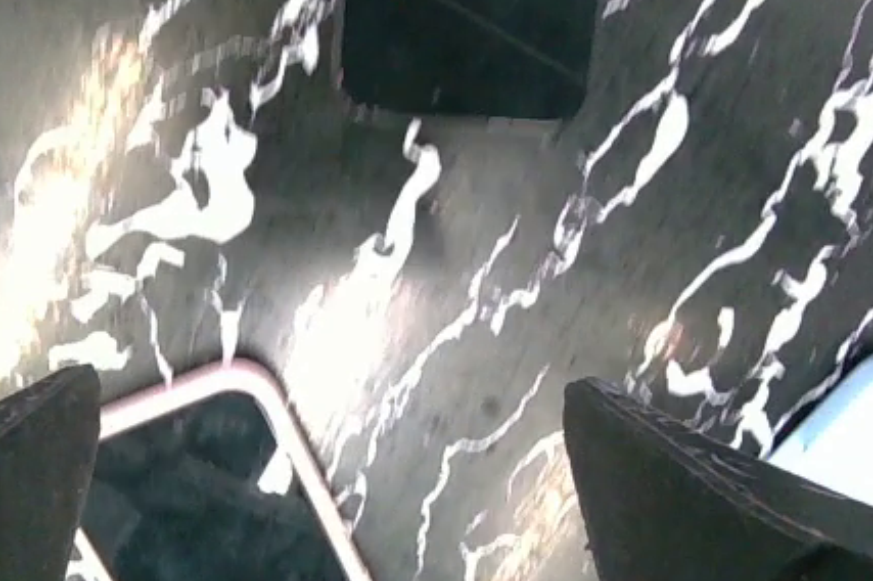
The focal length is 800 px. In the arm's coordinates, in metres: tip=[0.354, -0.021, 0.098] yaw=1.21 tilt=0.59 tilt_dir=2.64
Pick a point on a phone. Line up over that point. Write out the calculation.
Phone: at (215, 530)
Where the gripper would land: (310, 269)
Error right in the image ≈ -0.029 m
Error up in the image ≈ -0.081 m
Image right, in the arm's axes = (cos(yaw), sin(yaw)) = (cos(1.21), sin(1.21)) = (0.353, 0.936)
Image up, in the arm's axes = (-sin(yaw), cos(yaw)) = (-0.936, 0.353)
Move = error right * image right + error up * image up = -0.029 * (0.353, 0.936) + (-0.081) * (-0.936, 0.353) = (0.066, -0.056) m
Goal = tip + move = (0.354, -0.021) + (0.066, -0.056) = (0.420, -0.077) m
Distance to move = sqrt(0.066^2 + (-0.056)^2) = 0.087 m
Lined up to begin with (within 0.02 m)? 0.087 >= 0.02, so no
